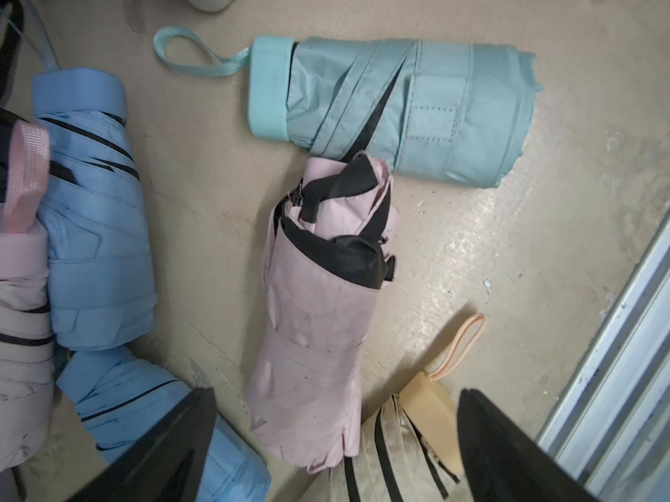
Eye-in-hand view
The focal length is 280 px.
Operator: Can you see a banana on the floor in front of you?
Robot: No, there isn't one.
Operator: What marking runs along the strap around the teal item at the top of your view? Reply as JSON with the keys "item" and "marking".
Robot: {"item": "teal strap", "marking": "stitching lines"}
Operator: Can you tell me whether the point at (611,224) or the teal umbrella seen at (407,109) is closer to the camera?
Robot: teal umbrella seen at (407,109)
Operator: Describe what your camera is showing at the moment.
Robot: Several folded umbrellas in blue, teal, pink and beige lie on a pale, scuffed floor, with dark gripper fingers at the bottom and a metal rail at the right.
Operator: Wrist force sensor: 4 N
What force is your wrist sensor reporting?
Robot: 4 N
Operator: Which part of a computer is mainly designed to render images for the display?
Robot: The graphics processor (GPU)
